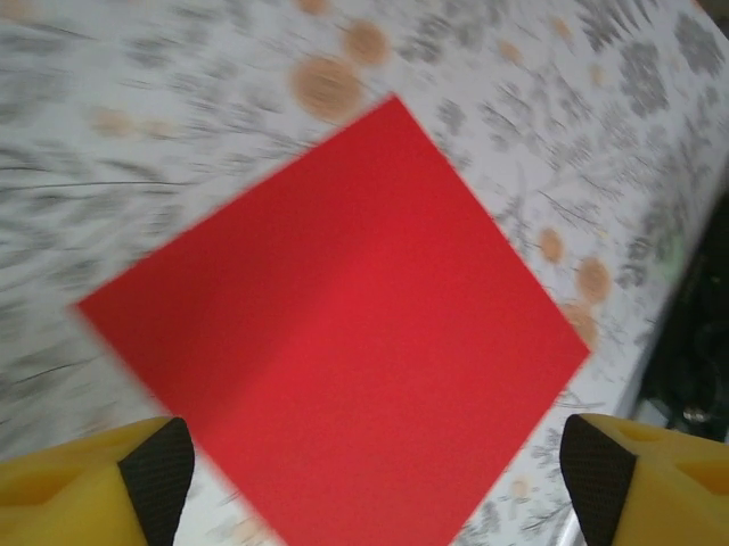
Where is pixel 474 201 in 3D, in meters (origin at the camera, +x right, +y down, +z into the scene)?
(0.062, -0.042, 0.260)

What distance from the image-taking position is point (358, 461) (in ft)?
0.680

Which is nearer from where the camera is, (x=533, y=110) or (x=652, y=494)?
(x=652, y=494)

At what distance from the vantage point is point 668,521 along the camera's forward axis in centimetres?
6.2

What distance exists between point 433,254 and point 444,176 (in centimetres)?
4.8

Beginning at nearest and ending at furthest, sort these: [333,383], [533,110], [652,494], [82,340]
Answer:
[652,494], [82,340], [333,383], [533,110]

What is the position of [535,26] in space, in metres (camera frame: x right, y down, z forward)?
(0.118, -0.174, 0.309)

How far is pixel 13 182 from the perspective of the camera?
177mm

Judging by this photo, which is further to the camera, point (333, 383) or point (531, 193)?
point (531, 193)

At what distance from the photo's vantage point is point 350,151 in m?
0.237

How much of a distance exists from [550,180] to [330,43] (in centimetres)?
16.0

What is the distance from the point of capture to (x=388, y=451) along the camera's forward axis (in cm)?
21.4

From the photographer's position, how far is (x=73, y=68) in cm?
19.4

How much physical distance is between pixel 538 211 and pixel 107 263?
0.238 metres

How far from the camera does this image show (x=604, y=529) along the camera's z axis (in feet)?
0.258

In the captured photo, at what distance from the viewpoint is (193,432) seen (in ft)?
0.605

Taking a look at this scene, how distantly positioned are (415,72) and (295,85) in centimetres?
7.6

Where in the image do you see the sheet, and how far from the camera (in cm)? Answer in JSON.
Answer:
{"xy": [342, 329], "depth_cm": 21.7}
